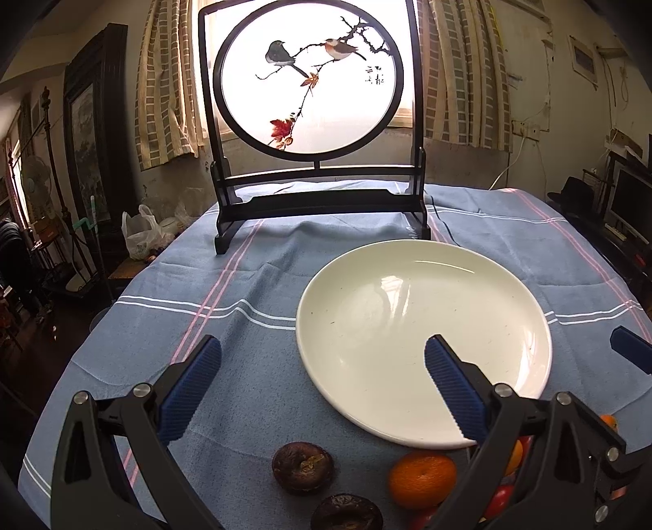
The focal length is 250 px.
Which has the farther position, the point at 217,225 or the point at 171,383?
the point at 217,225

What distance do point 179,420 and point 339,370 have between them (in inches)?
5.97

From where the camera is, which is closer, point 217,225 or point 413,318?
point 413,318

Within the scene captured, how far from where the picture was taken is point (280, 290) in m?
0.304

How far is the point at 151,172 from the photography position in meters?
1.126

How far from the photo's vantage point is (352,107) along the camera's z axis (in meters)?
0.332

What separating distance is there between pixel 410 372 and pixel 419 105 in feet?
1.223

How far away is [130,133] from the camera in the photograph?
3.063 feet

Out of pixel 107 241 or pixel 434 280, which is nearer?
pixel 434 280

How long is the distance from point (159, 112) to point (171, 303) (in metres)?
1.005

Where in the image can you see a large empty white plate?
(424, 338)

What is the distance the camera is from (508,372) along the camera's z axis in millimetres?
166

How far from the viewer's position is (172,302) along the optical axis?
0.287 metres

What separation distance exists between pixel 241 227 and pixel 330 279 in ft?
0.917

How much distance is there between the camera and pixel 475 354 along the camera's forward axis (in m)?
0.194

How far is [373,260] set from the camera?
303 millimetres

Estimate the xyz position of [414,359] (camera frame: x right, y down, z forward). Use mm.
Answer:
(82, 82, 202)

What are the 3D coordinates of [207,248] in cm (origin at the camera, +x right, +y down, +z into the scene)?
(-20.2, -3.5, 40.6)
